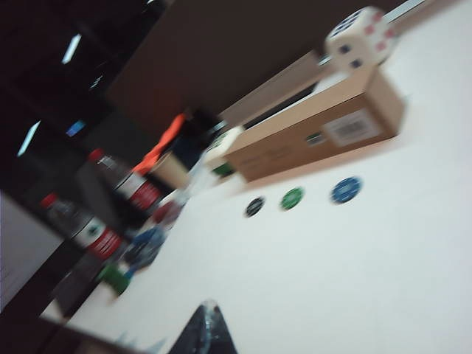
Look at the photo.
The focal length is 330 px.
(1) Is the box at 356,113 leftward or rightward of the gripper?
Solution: right
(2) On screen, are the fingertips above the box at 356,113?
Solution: no
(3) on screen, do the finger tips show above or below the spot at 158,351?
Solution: above
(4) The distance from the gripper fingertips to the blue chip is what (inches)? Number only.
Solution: 12
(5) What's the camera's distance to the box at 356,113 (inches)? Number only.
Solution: 15
